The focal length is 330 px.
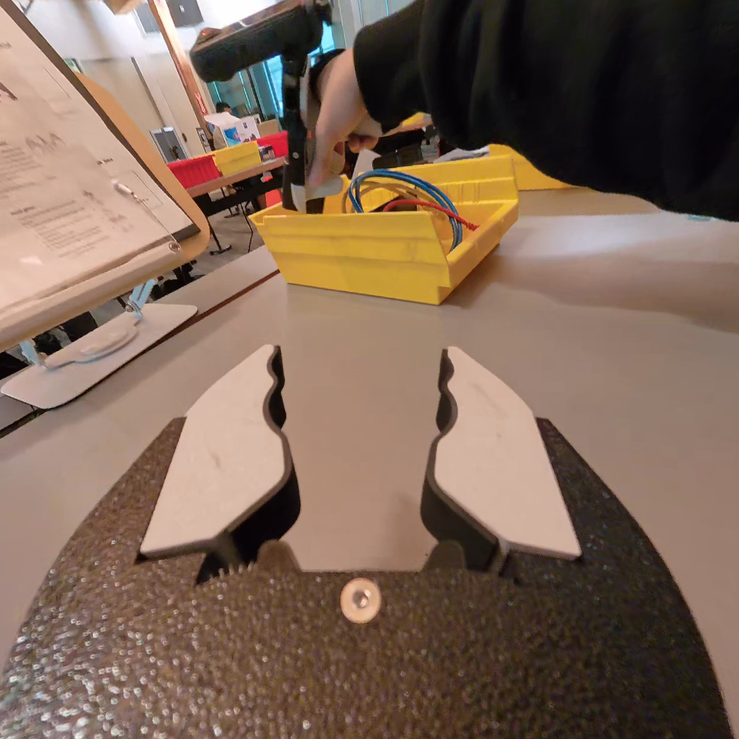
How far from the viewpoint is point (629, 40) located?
182mm

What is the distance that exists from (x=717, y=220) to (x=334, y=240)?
44.8 cm

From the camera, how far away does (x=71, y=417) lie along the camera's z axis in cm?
33.9

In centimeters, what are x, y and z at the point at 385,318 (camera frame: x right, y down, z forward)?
(1.6, -5.7, 37.1)

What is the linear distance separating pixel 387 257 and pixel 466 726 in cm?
35.8

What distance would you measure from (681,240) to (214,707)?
0.530 meters

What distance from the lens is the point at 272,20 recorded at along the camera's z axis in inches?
10.94

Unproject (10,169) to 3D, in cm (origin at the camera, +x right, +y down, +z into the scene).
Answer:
(-35.6, -19.7, 32.0)

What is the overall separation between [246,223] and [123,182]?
15.300 ft

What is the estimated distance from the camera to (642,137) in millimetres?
205

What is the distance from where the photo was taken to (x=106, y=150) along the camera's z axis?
0.380 meters

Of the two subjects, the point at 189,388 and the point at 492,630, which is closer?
the point at 492,630

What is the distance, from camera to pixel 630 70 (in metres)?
0.189

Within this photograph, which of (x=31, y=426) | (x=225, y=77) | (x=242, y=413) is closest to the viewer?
(x=242, y=413)

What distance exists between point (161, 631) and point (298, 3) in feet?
1.335

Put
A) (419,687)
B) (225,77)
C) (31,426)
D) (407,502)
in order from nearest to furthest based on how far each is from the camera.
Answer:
(419,687)
(407,502)
(225,77)
(31,426)

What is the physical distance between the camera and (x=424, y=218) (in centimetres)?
29.8

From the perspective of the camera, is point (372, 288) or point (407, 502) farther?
point (372, 288)

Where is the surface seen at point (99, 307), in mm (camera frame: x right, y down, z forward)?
(-2345, -535, 2799)

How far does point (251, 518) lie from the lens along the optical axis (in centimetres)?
6.3

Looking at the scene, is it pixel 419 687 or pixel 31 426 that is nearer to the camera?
pixel 419 687

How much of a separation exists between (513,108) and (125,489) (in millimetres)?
297

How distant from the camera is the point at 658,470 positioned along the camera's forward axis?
18.5 cm
